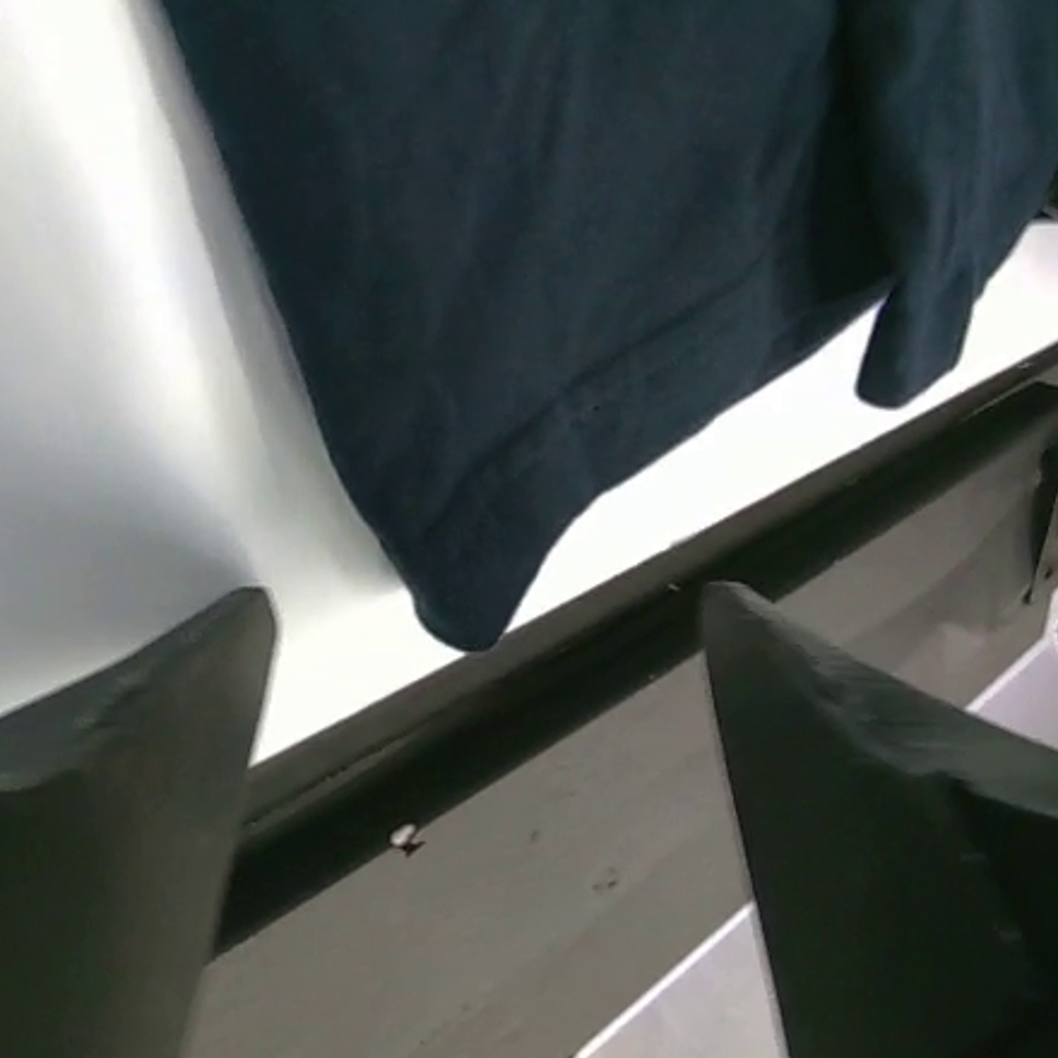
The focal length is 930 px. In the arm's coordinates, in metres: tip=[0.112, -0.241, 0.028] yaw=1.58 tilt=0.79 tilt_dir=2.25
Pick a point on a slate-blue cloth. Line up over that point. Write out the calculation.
Slate-blue cloth: pixel (571, 169)
Where the gripper would land: (410, 564)
Offset right in the picture ≈ 0.038 m
Offset up in the picture ≈ 0.064 m
Picture right, in the arm's axes = (cos(yaw), sin(yaw)) = (cos(1.58), sin(1.58)) = (-0.009, 1.000)
Picture up, in the arm's axes = (-sin(yaw), cos(yaw)) = (-1.000, -0.009)
Move = offset right × picture right + offset up × picture up = 0.038 × (-0.009, 1.000) + 0.064 × (-1.000, -0.009) = (-0.064, 0.037) m
New position = tip + move = (0.112, -0.241) + (-0.064, 0.037) = (0.048, -0.204) m
Length of the move = √((-0.064)² + 0.037²) = 0.074 m
Lined up already (within 0.02 m)? 0.074 ≥ 0.02, so no
